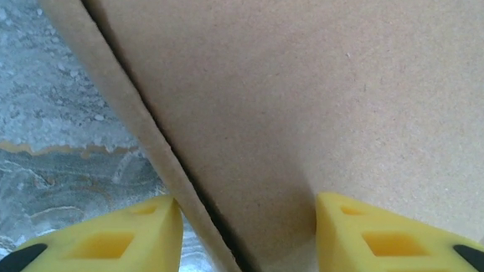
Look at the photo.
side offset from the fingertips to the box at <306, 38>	right: 1.6 centimeters
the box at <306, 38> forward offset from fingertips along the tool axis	1.9 centimeters
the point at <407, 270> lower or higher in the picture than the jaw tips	lower
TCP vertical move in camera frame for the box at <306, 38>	up
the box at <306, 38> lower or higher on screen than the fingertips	higher
